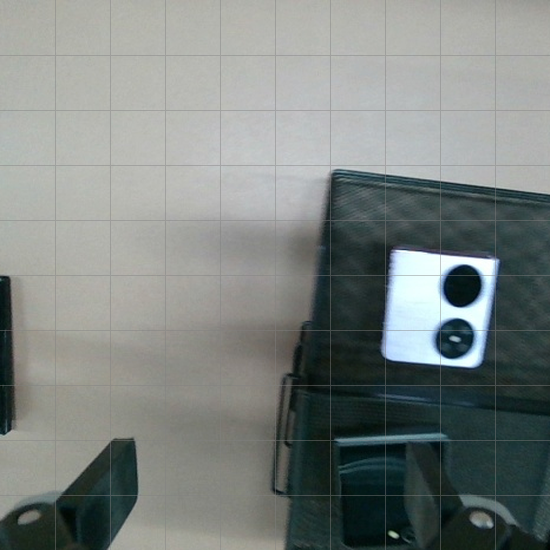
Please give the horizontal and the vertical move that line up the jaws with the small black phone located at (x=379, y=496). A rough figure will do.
Right 6 cm and down 10 cm.
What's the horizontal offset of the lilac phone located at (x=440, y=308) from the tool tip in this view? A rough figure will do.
Right 11 cm.
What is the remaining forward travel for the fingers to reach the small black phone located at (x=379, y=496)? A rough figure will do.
13 cm.
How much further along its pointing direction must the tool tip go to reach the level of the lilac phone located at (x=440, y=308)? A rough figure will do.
17 cm.
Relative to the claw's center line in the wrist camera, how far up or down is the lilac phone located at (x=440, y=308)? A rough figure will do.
Up 2 cm.
